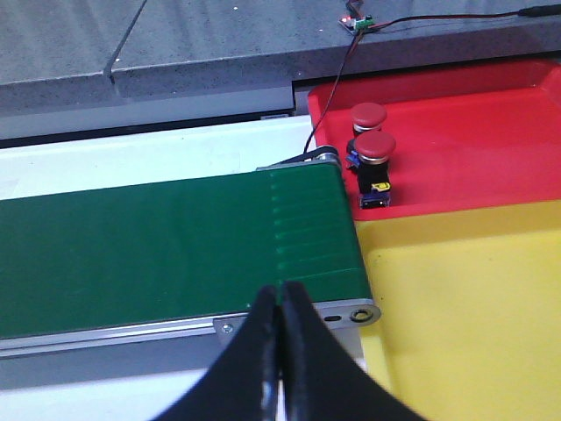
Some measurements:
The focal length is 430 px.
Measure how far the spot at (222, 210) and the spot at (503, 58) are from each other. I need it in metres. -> 0.424 m
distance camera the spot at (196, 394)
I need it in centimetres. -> 6.7 cm
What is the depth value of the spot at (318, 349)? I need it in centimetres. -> 8.0 cm
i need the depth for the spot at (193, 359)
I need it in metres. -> 0.350 m
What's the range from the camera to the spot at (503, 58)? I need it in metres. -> 0.552 m
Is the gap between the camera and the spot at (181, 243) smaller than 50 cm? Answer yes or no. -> yes
